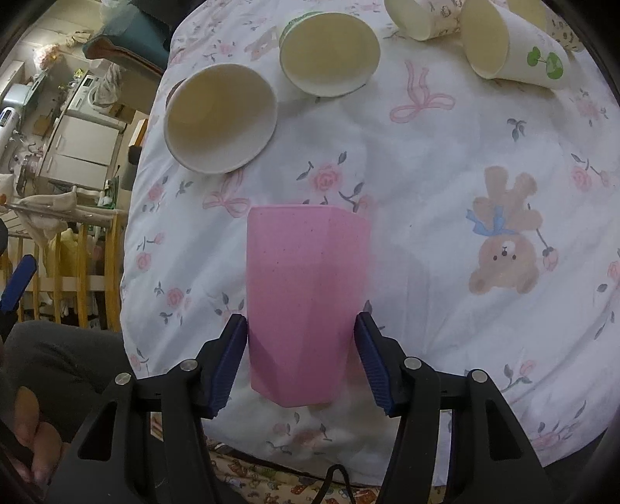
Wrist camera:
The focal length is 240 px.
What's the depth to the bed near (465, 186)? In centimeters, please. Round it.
11 cm
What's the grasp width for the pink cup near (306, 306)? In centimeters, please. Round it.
5 cm
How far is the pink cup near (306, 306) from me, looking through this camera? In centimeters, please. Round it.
10 cm
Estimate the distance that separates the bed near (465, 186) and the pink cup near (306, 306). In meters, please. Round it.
0.11 m
